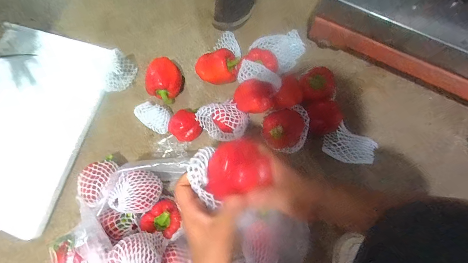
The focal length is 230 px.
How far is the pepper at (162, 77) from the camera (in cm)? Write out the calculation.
Opposite edges: (165, 56), (165, 103)
Real span ≈ 13.1 cm
Span in the image = 103 − 56 = 47 px
Distance = focal length × real span ÷ span in the image = 230 × 13.1 ÷ 47 = 64.1 cm
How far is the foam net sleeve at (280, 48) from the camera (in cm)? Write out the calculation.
Opposite edges: (256, 39), (293, 67)
Real span ≈ 12.6 cm
Span in the image = √((293 − 256)² + (67 − 39)²) = 46 px
Distance = focal length × real span ÷ span in the image = 230 × 12.6 ÷ 46 = 63.0 cm
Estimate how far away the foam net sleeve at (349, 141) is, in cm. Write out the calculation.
Opposite edges: (325, 134), (372, 163)
Real span ≈ 13.7 cm
Span in the image = √((372 − 325)² + (163 − 134)²) = 55 px
Distance = focal length × real span ÷ span in the image = 230 × 13.7 ÷ 55 = 57.3 cm
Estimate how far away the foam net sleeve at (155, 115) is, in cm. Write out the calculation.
Opposite edges: (133, 109), (168, 123)
Real span ≈ 10.5 cm
Span in the image = √((168 − 133)² + (123 − 109)²) = 38 px
Distance = focal length × real span ÷ span in the image = 230 × 10.5 ÷ 38 = 63.6 cm
